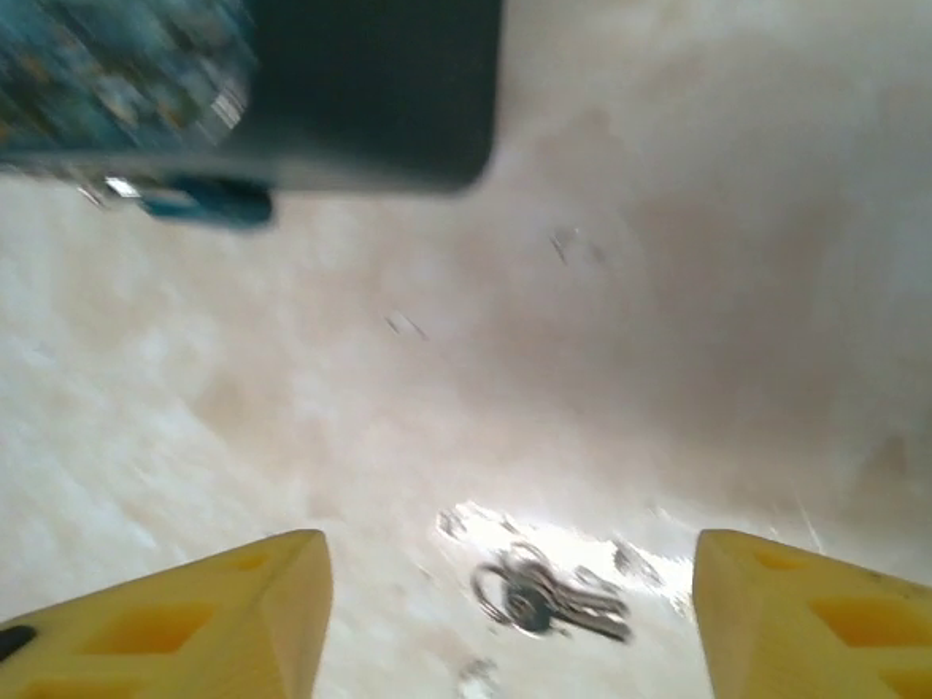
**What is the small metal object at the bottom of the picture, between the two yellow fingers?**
a bunch of keys on a ring

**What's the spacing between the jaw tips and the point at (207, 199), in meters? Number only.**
0.129

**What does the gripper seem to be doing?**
It seems to be reaching to pick something up from the surface.

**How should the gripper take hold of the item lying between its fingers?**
Close gently, low against the surface.

